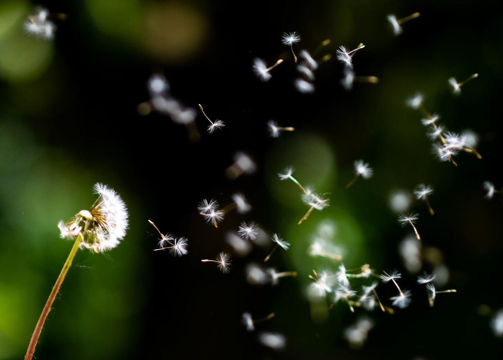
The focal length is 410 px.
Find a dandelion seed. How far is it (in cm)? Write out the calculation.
Location: (355, 79)
Endpoints: (341, 80), (378, 79)
Size in the image = √((378 - 341)² + (80 - 79)²) = 37 px
Real size ≈ 1.6 cm
Distance from the camera = focal length × real size / size in the image = 410 × 1.6 / 37 = 17.7 cm
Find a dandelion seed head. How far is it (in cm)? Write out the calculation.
Location: (99, 221)
Endpoints: (71, 239), (123, 201)
Size in the image = √((123 - 71)² + (239 - 201)²) = 64 px
Real size ≈ 2.3 cm
Distance from the camera = focal length × real size / size in the image = 410 × 2.3 / 64 = 14.7 cm
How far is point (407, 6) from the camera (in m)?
0.176
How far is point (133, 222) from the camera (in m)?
0.176
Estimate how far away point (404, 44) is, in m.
0.178
